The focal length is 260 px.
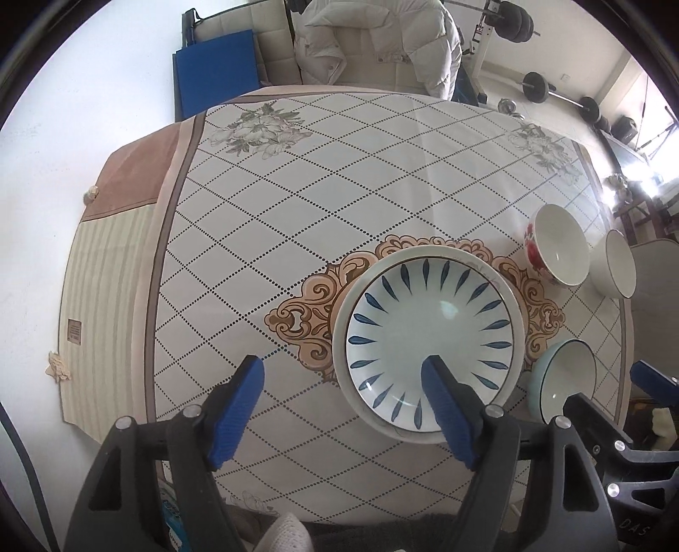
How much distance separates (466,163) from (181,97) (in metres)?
0.953

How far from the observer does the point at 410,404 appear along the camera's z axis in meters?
0.251

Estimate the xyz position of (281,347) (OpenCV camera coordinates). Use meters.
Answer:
(-0.072, 0.070, 0.300)

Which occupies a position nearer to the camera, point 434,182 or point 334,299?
point 334,299

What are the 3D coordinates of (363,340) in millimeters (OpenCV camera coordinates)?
(23, 54, 267)

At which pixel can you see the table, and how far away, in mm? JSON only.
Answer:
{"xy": [296, 191], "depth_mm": 342}

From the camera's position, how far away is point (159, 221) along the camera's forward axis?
13.85 inches

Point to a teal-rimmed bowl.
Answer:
[559,382]

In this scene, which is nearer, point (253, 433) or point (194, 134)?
point (253, 433)

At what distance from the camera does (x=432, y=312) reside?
273mm

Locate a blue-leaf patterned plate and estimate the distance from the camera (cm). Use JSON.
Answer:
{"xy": [429, 327], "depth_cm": 27.1}

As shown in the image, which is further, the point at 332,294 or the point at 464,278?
the point at 332,294

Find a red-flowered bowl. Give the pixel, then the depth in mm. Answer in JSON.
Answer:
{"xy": [557, 246], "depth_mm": 298}

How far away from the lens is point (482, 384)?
9.50 inches

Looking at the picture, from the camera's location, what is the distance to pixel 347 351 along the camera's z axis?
0.251m

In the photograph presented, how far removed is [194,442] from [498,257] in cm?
36.6

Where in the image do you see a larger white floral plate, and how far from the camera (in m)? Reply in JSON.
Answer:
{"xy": [424, 252], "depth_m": 0.264}

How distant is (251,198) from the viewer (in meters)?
0.345

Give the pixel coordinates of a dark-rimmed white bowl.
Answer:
(615,263)

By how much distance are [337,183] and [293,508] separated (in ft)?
1.484

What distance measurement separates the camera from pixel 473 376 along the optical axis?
25.0 centimetres

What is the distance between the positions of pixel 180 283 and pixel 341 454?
31.7 centimetres

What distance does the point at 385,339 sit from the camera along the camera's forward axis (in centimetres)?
27.2
